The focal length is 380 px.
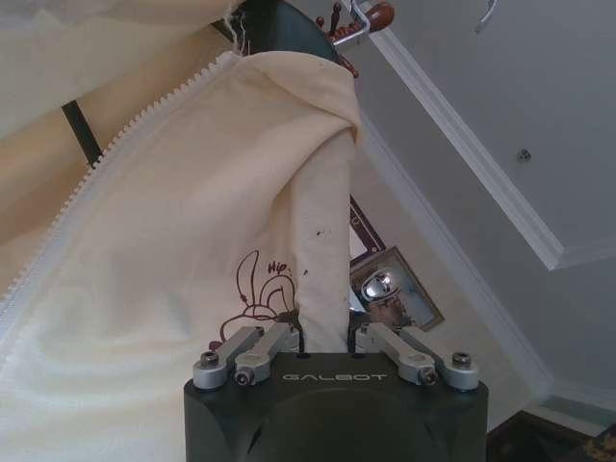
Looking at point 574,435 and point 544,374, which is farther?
point 544,374

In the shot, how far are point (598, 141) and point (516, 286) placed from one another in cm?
148.4

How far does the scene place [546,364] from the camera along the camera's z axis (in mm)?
3264

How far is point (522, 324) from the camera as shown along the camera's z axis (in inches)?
129.17

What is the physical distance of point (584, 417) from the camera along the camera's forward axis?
2.643 meters

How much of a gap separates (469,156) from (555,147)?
2.175 ft

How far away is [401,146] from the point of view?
3556 millimetres

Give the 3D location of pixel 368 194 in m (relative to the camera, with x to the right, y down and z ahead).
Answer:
(0.644, -0.387, 3.773)

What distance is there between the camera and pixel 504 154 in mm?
2568

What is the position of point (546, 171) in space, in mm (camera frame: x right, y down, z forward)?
(1504, -384, 2320)

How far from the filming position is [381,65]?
122.67 inches

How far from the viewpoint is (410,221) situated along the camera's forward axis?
145.48 inches

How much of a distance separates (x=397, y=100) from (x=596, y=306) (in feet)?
6.828

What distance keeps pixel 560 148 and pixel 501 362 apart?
206.0 cm

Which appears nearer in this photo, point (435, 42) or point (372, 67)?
point (435, 42)

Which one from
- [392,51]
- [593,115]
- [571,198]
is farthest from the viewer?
[392,51]

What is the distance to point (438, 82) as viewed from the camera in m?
2.784

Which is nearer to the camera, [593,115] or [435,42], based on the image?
[593,115]

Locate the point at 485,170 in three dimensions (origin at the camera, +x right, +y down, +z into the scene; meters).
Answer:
(1.329, -0.459, 2.742)

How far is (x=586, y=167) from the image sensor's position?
2.046 metres

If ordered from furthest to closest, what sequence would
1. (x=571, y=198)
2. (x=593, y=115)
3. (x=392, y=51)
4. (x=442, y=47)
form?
(x=392, y=51), (x=442, y=47), (x=571, y=198), (x=593, y=115)

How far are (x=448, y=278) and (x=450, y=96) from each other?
166.1 centimetres

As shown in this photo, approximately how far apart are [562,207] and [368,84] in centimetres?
196.3
